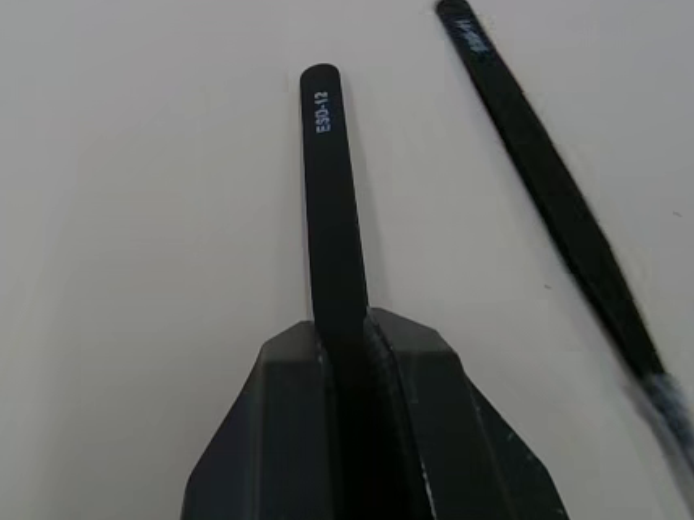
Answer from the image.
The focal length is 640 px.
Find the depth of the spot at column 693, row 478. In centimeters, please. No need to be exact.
9 centimetres
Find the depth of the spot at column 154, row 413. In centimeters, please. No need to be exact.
9 centimetres
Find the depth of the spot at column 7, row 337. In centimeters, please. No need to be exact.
10 centimetres
